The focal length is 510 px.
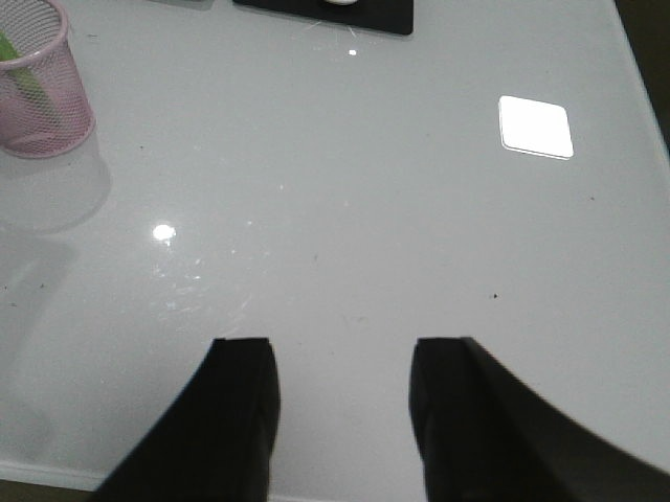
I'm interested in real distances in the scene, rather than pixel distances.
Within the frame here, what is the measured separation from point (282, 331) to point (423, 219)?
0.536ft

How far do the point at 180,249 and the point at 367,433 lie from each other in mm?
197

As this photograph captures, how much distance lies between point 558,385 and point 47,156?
0.445 meters

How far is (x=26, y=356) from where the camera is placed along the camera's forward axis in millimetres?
347

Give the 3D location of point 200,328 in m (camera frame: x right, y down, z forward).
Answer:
(-0.095, 0.065, 0.374)

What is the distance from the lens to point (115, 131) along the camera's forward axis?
0.458 metres

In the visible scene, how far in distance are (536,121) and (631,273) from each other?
0.184 meters

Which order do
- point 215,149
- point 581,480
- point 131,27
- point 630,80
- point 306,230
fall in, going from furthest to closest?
point 630,80 > point 131,27 > point 215,149 > point 306,230 > point 581,480

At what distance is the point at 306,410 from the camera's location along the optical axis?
354 millimetres

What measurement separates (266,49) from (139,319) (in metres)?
0.318

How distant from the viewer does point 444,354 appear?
10.3 centimetres

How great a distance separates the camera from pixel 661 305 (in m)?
0.442

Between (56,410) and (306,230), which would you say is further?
(306,230)

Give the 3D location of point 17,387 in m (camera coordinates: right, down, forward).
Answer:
(-0.203, 0.096, 0.336)

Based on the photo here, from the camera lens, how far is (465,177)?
0.489 meters

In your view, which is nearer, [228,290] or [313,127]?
[228,290]

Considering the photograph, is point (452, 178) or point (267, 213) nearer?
point (267, 213)

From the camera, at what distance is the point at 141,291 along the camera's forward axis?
1.255 feet

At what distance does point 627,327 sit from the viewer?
426 millimetres

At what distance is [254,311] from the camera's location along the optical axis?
0.387 m

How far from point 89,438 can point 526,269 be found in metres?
0.353

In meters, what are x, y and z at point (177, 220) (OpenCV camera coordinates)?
(-0.125, -0.015, 0.419)

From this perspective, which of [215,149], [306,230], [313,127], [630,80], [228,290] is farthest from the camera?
[630,80]
